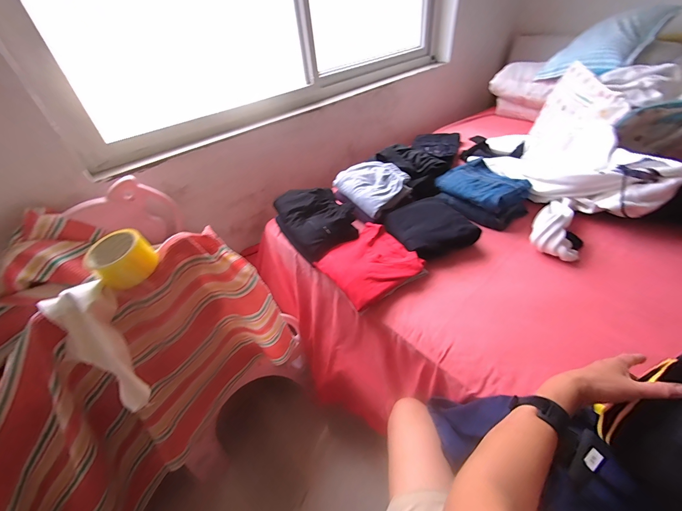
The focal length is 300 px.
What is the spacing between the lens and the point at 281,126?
1.20m

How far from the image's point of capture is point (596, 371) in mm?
422

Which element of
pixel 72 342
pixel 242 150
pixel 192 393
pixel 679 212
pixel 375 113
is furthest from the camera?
pixel 375 113

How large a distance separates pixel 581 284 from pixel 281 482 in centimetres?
103.5

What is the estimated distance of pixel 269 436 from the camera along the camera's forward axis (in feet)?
3.34

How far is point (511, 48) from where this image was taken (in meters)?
2.01

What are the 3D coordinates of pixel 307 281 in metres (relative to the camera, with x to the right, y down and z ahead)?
(-0.101, 0.078, 0.913)

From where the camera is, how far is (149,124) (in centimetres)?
94.8

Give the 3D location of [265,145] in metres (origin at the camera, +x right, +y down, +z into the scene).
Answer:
(-0.305, -0.442, 1.205)

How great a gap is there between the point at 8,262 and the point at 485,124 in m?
2.01

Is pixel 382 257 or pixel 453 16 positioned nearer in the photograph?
pixel 382 257

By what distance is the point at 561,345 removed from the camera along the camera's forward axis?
61.6 cm

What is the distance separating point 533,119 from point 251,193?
1473mm

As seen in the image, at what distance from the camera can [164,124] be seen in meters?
0.98

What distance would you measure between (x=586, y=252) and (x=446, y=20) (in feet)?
4.51

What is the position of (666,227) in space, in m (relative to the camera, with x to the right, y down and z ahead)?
(0.904, -0.077, 0.833)

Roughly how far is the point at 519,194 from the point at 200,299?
3.048 ft

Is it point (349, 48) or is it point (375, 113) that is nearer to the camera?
point (375, 113)

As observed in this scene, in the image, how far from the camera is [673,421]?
0.37m

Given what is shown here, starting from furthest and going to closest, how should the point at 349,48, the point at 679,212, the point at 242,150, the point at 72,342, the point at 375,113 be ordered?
the point at 349,48 → the point at 375,113 → the point at 242,150 → the point at 679,212 → the point at 72,342

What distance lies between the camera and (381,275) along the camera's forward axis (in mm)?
742

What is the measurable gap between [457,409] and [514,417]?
27.1 cm

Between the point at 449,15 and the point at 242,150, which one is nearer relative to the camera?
the point at 242,150
